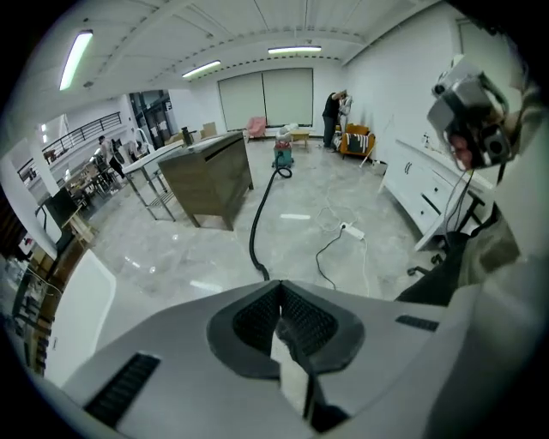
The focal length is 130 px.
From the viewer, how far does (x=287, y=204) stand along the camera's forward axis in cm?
141.1

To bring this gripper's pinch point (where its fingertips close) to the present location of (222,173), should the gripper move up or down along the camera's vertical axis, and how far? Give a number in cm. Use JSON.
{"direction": "up", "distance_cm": 41.1}

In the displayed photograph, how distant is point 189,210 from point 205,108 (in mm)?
5747

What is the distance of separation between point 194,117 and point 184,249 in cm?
629.4

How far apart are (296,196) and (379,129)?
2.288 metres

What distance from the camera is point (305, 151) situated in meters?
3.002

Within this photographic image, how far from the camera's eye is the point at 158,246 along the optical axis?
1075mm

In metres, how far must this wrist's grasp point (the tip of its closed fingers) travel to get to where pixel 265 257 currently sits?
0.879

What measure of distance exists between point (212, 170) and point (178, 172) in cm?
26.8

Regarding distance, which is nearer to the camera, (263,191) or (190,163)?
(190,163)

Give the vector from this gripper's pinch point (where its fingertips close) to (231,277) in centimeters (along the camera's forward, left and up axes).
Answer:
(73.4, 33.1, -36.2)

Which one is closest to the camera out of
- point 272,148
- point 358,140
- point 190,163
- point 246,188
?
point 190,163

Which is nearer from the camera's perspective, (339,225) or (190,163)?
(190,163)

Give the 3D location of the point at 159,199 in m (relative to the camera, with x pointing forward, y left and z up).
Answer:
(1.109, 1.268, 0.208)

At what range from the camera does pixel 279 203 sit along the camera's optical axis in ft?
4.712

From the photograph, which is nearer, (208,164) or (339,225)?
(208,164)

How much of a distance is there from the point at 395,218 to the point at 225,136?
75.19 inches

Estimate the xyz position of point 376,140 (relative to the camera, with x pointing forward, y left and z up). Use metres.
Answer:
(1.976, -1.969, 1.565)

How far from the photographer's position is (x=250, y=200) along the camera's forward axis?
1520mm

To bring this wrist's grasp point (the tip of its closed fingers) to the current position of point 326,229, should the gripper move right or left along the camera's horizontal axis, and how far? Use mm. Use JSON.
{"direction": "right", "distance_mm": 431}

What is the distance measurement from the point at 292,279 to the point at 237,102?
234.89 inches

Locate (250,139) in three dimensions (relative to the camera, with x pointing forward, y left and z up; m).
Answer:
(4.616, 1.065, 3.143)

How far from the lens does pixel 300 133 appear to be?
2671 mm

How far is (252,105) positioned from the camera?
3.939 metres

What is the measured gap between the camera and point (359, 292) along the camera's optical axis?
2.284 ft

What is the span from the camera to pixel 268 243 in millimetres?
1041

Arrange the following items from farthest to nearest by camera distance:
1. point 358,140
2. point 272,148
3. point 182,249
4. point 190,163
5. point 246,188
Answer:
1. point 272,148
2. point 358,140
3. point 246,188
4. point 182,249
5. point 190,163
